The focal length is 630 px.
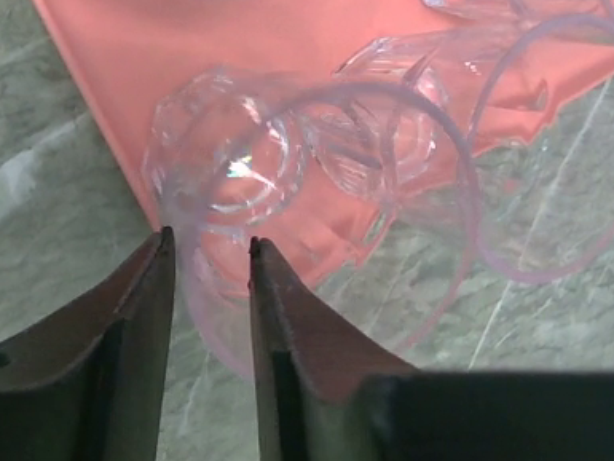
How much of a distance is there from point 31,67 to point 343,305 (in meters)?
0.170

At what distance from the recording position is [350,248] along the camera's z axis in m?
0.278

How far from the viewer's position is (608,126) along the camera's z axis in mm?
356

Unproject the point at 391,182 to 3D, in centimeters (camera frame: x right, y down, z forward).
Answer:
(3.6, -2.1, 27.2)

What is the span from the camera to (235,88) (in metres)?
0.231

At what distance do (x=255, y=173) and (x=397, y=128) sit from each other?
0.067 metres

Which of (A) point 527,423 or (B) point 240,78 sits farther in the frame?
(B) point 240,78

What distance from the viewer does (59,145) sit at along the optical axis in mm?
205

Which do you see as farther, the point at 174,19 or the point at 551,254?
the point at 551,254

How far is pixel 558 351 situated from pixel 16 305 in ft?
1.015

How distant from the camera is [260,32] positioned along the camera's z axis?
23.0 centimetres

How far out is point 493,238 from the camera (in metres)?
0.334

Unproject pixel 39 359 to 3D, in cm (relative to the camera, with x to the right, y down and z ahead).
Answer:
(-3.3, 1.6, 7.4)

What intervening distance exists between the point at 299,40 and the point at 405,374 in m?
0.220

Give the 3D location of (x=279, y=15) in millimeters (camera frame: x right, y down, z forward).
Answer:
(-10, -82, 232)

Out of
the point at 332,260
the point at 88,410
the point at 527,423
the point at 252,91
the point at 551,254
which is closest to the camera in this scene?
the point at 527,423

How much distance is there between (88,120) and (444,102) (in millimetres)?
153

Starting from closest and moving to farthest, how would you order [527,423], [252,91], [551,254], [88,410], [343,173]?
[527,423], [88,410], [252,91], [343,173], [551,254]

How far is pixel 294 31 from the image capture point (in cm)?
23.7

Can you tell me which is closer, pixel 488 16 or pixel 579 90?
pixel 488 16

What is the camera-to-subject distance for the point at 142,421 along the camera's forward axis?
0.110 m

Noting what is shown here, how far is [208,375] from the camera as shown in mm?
266

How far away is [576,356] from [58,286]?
31.5cm
